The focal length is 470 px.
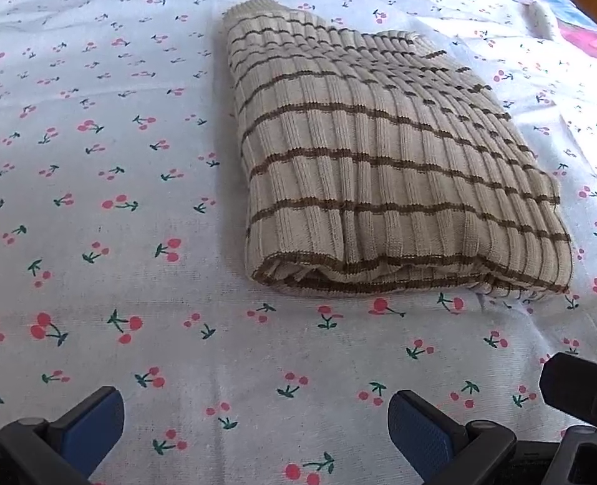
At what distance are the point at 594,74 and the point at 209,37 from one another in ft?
1.452

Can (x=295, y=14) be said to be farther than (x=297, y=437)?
Yes

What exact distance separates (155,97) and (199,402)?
221mm

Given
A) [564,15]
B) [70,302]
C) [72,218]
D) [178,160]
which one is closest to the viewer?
[70,302]

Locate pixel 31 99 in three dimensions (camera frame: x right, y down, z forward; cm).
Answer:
(-19.7, -11.3, 29.8)

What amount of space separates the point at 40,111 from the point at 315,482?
0.297 metres

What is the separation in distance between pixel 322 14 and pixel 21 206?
14.39 inches

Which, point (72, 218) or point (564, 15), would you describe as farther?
point (564, 15)

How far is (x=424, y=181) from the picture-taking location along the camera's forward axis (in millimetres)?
220

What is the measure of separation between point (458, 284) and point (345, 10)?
1.163 ft

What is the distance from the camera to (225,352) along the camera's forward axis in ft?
0.620

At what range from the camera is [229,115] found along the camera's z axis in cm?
29.5

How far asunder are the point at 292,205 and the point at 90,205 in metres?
0.109

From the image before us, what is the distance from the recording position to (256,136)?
0.223 meters

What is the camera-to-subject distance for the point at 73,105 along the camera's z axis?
11.52 inches

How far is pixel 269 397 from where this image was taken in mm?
177

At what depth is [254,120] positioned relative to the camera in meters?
0.227

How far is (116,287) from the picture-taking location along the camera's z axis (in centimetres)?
19.8

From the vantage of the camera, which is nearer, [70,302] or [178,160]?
[70,302]

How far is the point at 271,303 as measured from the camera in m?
0.211

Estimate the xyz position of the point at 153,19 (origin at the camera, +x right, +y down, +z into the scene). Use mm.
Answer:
(-135, -221, 402)

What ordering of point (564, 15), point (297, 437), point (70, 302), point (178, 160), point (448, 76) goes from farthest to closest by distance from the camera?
1. point (564, 15)
2. point (448, 76)
3. point (178, 160)
4. point (70, 302)
5. point (297, 437)

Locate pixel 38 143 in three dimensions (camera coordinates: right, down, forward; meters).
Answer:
(-0.165, -0.068, 0.263)
